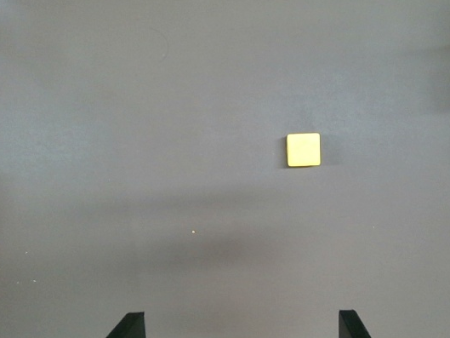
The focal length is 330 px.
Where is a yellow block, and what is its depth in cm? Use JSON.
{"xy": [302, 145], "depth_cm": 50.0}
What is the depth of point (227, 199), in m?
0.569
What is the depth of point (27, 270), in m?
0.602
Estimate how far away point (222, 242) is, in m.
0.580
